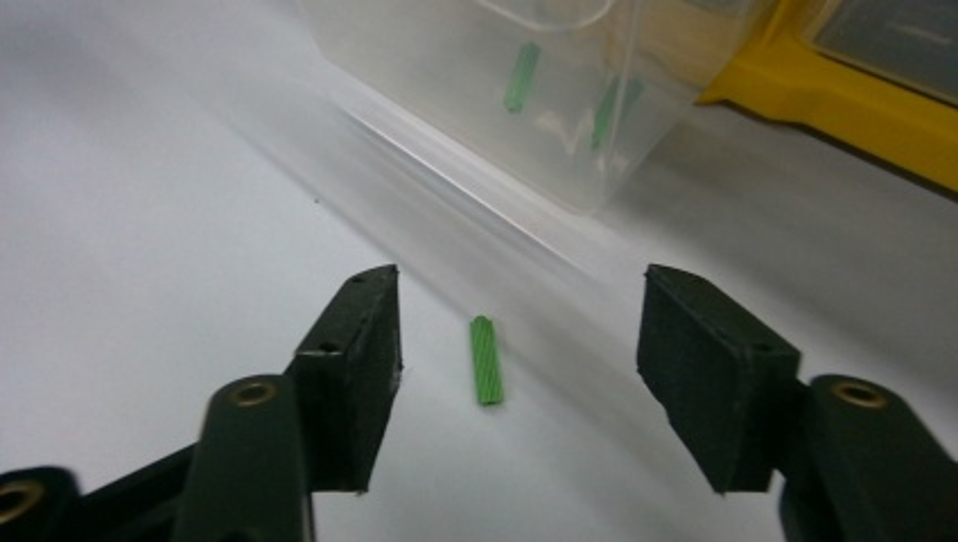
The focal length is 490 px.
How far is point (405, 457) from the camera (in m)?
0.130
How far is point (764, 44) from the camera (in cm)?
14.7
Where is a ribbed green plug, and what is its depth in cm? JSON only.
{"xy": [484, 362], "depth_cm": 13.7}
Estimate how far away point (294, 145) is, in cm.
18.7
